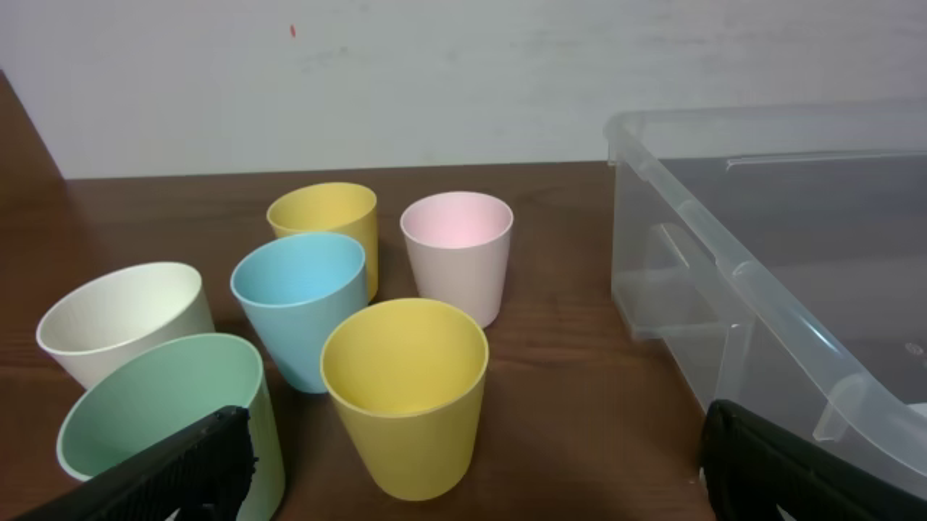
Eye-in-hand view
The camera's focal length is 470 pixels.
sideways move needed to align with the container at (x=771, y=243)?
25.4 centimetres to the right
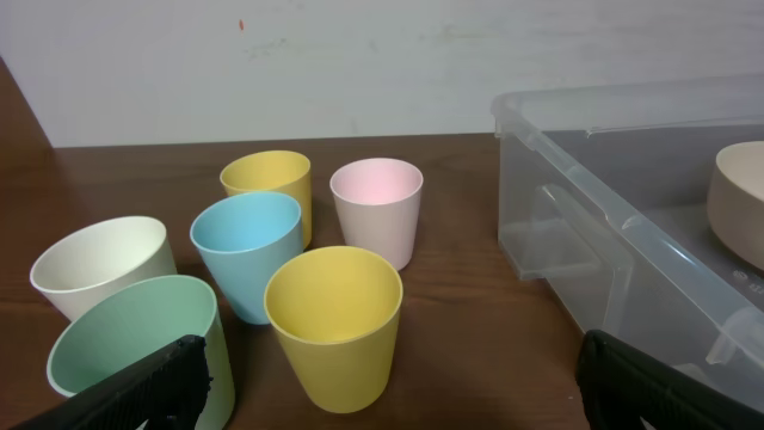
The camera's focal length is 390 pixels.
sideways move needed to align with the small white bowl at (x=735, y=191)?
27.1 centimetres to the right
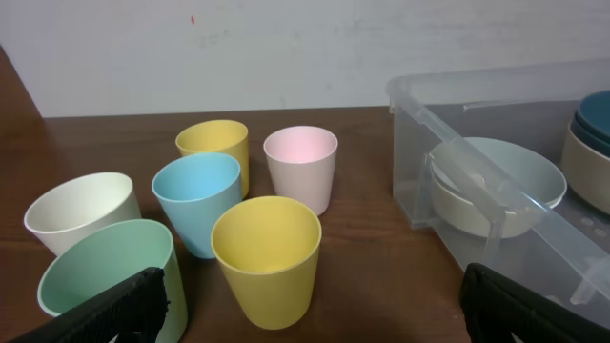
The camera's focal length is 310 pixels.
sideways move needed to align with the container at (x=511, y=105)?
23.0 centimetres to the right
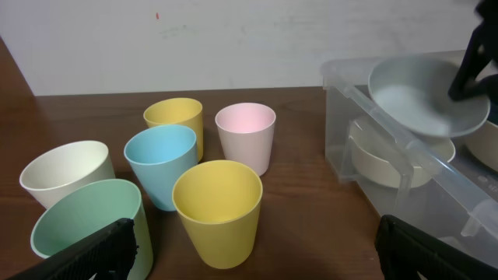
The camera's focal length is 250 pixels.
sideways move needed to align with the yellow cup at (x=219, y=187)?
3.1 centimetres to the left
